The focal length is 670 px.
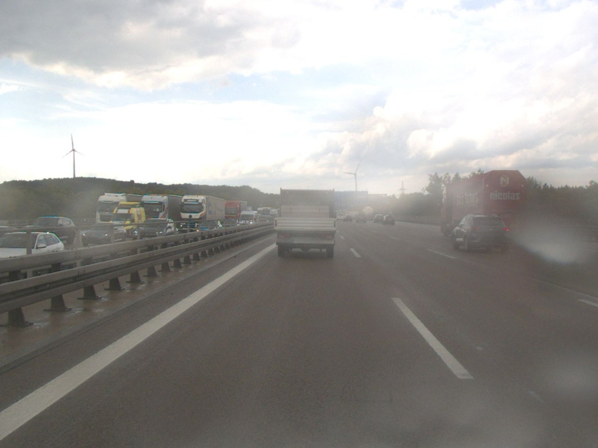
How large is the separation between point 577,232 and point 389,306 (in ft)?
139

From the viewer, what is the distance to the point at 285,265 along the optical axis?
19112 millimetres

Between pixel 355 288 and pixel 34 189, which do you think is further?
pixel 34 189

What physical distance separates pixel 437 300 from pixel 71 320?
232 inches

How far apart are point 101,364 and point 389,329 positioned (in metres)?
3.63

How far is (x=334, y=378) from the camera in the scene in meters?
6.02

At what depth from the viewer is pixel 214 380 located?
19.8 ft

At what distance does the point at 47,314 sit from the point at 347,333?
159 inches

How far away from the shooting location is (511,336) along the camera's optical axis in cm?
813

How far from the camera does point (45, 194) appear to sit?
76844mm

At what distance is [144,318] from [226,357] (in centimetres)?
278

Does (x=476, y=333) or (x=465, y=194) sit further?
(x=465, y=194)

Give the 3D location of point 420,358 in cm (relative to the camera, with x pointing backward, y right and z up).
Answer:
(-692, 127, -134)

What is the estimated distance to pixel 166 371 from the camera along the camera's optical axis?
633 centimetres

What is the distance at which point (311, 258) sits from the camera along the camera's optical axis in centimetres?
2177

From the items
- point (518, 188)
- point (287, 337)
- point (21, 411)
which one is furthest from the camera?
point (518, 188)

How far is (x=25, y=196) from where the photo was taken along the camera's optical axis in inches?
3033

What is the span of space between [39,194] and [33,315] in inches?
2913

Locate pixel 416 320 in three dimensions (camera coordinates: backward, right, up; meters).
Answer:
(-9.31, 1.65, -1.29)

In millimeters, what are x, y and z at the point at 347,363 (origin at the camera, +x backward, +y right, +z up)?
(-6601, 483, -1316)

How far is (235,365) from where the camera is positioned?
6539 mm

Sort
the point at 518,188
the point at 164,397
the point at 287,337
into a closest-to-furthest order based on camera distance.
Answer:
the point at 164,397 < the point at 287,337 < the point at 518,188

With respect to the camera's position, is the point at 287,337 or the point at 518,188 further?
the point at 518,188
